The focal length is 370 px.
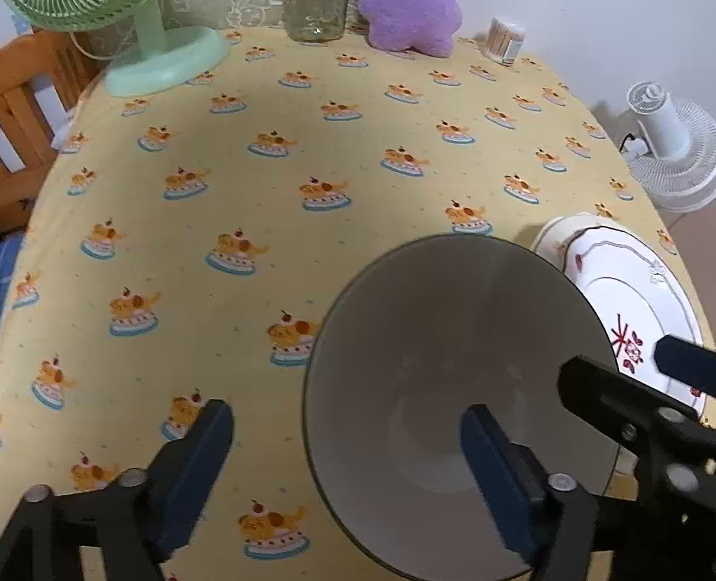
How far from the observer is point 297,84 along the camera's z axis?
344 millimetres

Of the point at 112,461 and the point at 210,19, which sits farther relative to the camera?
the point at 210,19

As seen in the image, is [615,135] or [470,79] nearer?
[470,79]

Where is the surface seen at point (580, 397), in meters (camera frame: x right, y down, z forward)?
(0.071, 0.033, 0.096)

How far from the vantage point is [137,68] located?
1.049ft

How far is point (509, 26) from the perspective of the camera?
0.40 metres

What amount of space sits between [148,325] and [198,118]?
0.22 meters

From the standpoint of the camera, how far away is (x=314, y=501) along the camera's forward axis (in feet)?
0.57

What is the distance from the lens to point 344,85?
350 millimetres

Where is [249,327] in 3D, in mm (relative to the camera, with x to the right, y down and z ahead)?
(-67, 22, 216)

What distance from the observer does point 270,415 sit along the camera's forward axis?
7.63 inches

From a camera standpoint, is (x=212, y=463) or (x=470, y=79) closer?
(x=212, y=463)

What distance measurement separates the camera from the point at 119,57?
33.1 cm

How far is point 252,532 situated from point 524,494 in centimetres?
16.0

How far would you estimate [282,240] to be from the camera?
248mm

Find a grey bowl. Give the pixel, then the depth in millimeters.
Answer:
[454, 369], 144 millimeters

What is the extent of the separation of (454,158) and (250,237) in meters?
0.20

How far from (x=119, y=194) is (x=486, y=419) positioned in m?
0.31
